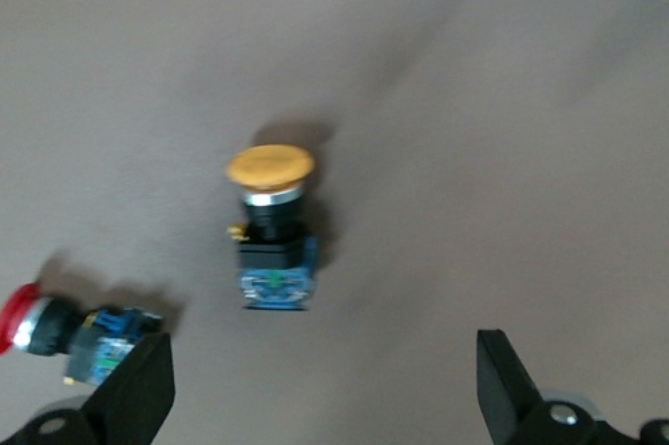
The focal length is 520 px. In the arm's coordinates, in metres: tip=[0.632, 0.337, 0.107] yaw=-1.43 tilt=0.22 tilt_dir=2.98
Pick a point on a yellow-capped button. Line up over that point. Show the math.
Yellow-capped button: at (268, 167)
Where the gripper would land: (350, 199)
Offset right in the image ≈ -0.034 m
Offset up in the image ≈ 0.028 m
Image right, in the arm's axes = (cos(yaw), sin(yaw)) = (cos(-1.43), sin(-1.43)) = (0.140, -0.990)
Image up, in the arm's axes = (-sin(yaw), cos(yaw)) = (0.990, 0.140)
Move = offset right × image right + offset up × image up = -0.034 × (0.140, -0.990) + 0.028 × (0.990, 0.140) = (0.023, 0.038) m
Goal = tip + move = (0.632, 0.337) + (0.023, 0.038) = (0.655, 0.375) m
Length of the move = √(0.023² + 0.038²) = 0.044 m
Lined up to begin with (within 0.02 m)? 0.044 ≥ 0.02, so no
